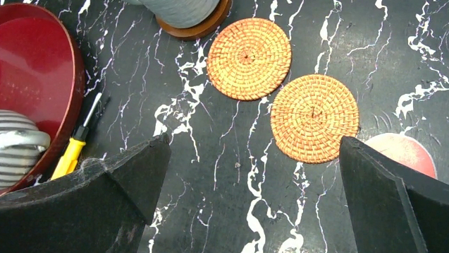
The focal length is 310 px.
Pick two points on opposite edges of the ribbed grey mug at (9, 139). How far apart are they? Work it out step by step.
Physical span ≈ 9.4 cm
Edges: (9, 110), (9, 186)
Span in the image = 186 - 110 = 76 px
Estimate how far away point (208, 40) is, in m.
0.40
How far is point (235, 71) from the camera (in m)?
0.37
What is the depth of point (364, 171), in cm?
11.1
